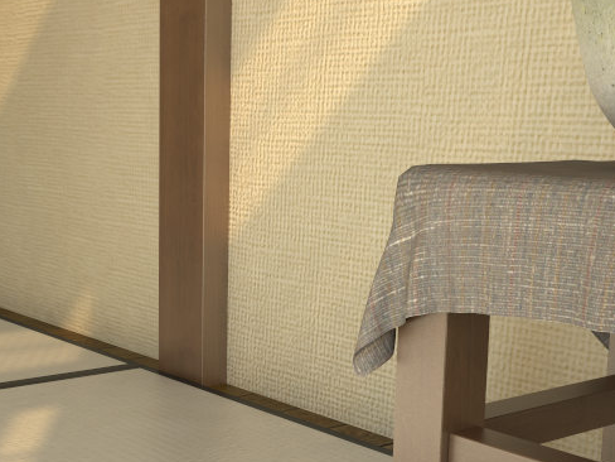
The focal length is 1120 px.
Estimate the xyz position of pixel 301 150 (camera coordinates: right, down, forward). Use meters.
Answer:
(-0.01, -0.17, 2.46)

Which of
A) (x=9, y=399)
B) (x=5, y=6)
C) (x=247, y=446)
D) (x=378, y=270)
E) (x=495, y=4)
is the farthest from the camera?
(x=5, y=6)

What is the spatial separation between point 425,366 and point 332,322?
1.10 m

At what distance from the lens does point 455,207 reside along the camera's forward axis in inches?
49.5

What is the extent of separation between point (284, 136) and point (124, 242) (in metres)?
0.74

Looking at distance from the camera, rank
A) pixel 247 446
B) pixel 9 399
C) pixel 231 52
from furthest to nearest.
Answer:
pixel 231 52 > pixel 9 399 > pixel 247 446

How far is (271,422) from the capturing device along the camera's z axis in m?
2.35

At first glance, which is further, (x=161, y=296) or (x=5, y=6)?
(x=5, y=6)

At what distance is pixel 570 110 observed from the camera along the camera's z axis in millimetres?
1939

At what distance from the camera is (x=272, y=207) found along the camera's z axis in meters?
2.55

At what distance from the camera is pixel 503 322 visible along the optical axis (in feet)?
6.78

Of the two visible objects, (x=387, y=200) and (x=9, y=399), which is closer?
(x=387, y=200)

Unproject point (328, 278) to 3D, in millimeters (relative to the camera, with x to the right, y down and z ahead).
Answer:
(44, 102, 2417)

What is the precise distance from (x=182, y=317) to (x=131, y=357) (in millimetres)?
328

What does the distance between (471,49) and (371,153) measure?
321mm

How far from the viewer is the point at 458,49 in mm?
2116

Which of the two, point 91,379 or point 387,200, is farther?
point 91,379

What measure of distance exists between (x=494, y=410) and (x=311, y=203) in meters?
1.09

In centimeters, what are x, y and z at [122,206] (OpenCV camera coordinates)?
(-51, -7, 304)

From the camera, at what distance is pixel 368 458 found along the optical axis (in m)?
2.12

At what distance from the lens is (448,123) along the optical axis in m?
2.14

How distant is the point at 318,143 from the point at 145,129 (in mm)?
684

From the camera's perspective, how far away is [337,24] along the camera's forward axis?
2.36 m
